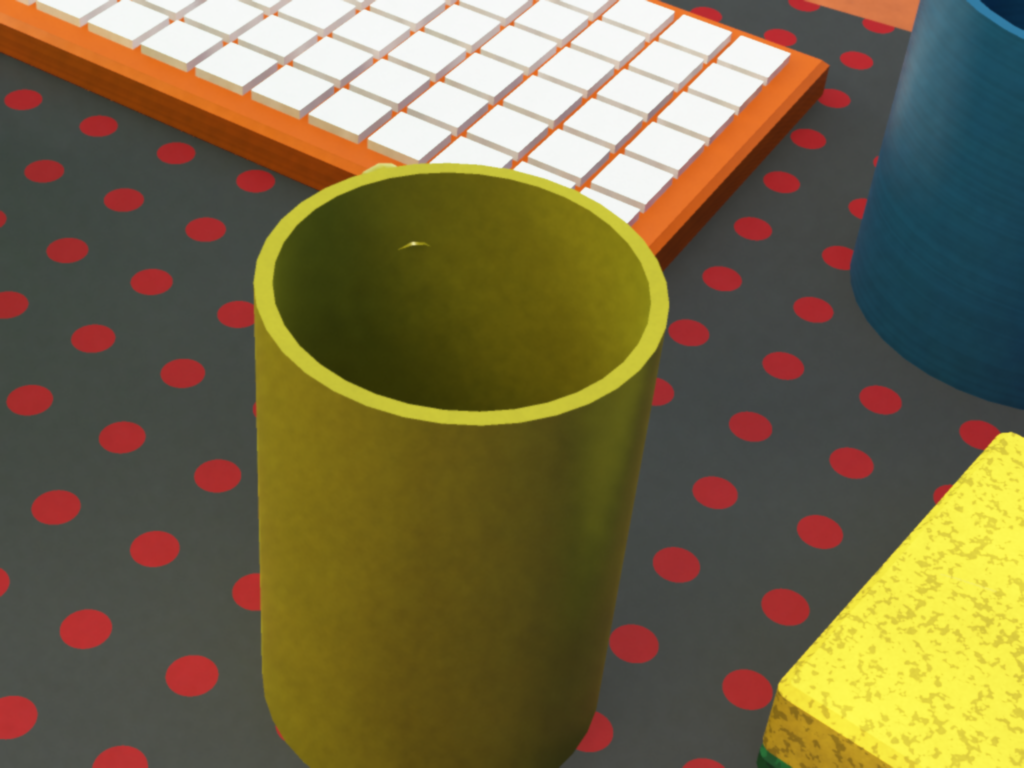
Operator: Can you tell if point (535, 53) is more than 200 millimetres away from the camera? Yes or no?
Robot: Yes
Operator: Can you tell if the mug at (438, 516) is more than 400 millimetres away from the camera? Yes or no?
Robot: No
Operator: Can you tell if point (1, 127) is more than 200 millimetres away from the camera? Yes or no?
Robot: Yes
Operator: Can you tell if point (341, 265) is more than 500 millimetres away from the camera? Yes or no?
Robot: No
